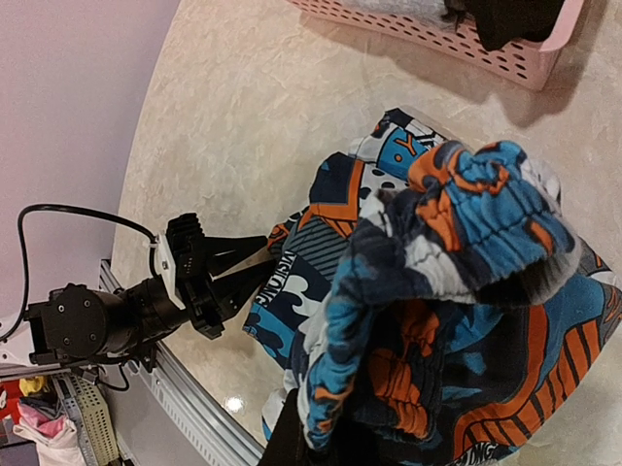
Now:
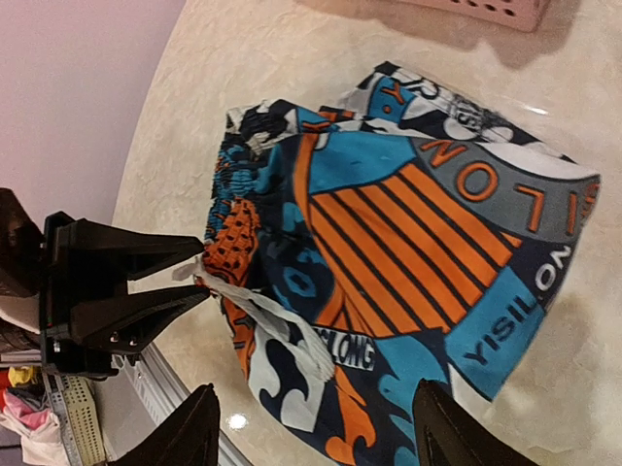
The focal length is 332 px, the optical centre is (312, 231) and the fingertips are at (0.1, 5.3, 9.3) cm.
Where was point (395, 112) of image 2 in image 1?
[405, 161]
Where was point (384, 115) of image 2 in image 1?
[395, 162]
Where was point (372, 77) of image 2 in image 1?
[387, 126]
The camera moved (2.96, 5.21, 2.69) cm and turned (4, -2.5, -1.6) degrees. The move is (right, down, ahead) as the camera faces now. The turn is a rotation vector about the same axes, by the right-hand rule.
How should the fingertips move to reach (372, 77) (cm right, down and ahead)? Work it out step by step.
Same point in image 1: (387, 126)
Lens distortion: too large to triangulate
Depth ≈ 22.8 cm
Right of the camera ≈ 4.5 cm
Down from the camera ≈ -11.6 cm
From the fingertips = (right, down, depth) - fingertips = (4.5, -11.6, 22.8) - (0.1, 5.3, 9.3) = (4.4, -16.9, 13.5) cm
Would closing now pinch that exact spot? no
